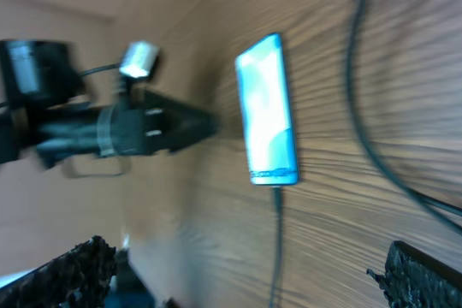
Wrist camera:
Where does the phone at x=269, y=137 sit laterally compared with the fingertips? right by 1.7 cm
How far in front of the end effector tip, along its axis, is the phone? 20.9 cm
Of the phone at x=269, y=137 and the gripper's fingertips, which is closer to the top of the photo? the phone at x=269, y=137
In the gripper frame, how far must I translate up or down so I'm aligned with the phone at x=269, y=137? down by 3.8 cm
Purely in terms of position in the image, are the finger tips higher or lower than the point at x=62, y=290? higher
